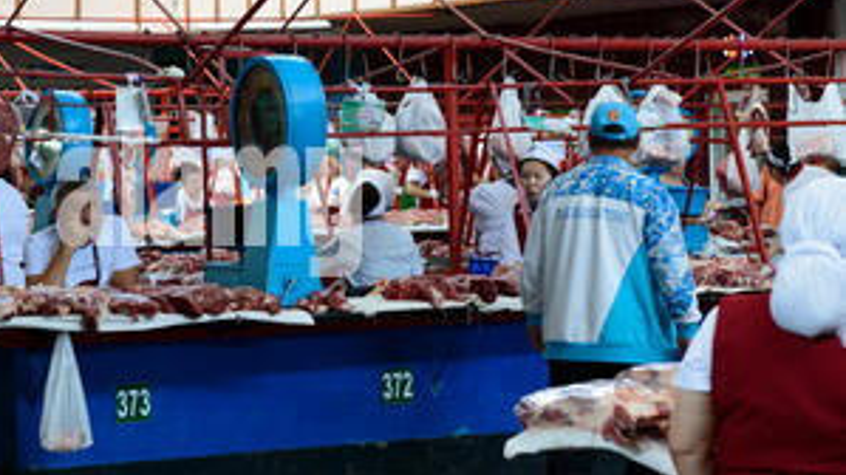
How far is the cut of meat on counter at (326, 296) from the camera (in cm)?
813.3
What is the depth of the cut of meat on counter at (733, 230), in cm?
1306.2
